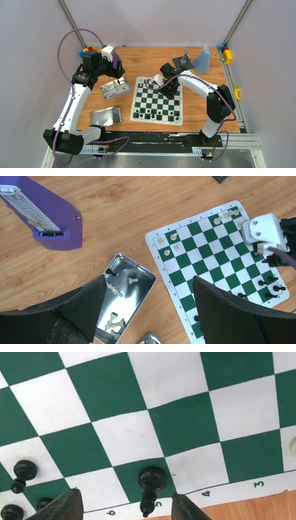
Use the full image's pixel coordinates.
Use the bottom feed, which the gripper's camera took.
Compute the depth of the spot at pixel (282, 408) in camera coordinates. In cm, please. Tell me briefly.
=> Somewhere near 20.0 cm.
whats closer to the camera the spot at pixel (1, 465) or the spot at pixel (287, 391)
Answer in a sentence.
=> The spot at pixel (287, 391) is closest.
What distance is the black pawn at pixel (151, 482) from the camera at, in cm? Tell me briefly.
=> 22.1 cm or so.
Could you estimate how far the spot at pixel (257, 509) is from the camera, in cm? Answer in a sentence.
=> I'd estimate 24.9 cm.
From this vantage point, how far off is the spot at pixel (243, 498), in cm? Tell me briefly.
=> About 24.1 cm.
What's the distance from my viewpoint to the spot at pixel (245, 459), in cm? Tell me briefly.
=> 22.2 cm or so.
